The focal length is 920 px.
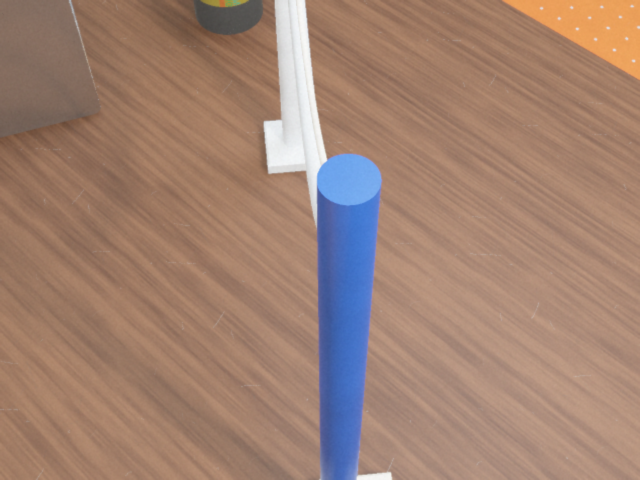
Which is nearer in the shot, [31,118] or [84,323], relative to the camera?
[84,323]

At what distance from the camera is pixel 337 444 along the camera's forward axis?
532 millimetres

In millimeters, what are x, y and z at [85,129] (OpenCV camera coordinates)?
(-238, -112, 940)

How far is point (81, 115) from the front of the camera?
944 millimetres

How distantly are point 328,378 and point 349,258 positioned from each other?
115mm

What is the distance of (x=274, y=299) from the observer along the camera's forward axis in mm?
826

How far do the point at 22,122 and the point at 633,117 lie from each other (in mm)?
618

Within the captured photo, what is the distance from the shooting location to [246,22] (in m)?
1.01

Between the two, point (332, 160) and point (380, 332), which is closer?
point (332, 160)

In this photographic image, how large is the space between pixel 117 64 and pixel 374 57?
0.28 m

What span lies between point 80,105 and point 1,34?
13.3cm

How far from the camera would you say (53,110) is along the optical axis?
92.2cm

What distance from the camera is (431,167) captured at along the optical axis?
2.985 ft

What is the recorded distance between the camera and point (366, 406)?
2.520 feet

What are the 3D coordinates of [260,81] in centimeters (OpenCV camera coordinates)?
(-6.3, -16.7, 97.6)

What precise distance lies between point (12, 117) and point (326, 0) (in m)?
0.37

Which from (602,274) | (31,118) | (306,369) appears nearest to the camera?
(306,369)

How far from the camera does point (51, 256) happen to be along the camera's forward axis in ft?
2.80

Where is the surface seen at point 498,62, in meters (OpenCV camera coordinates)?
(0.191, -0.190, 0.990)

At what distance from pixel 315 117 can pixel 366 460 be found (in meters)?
0.33

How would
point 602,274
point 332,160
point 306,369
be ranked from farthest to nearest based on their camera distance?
point 602,274 → point 306,369 → point 332,160

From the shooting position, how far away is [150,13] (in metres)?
1.03

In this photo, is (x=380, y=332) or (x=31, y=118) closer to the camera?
(x=380, y=332)
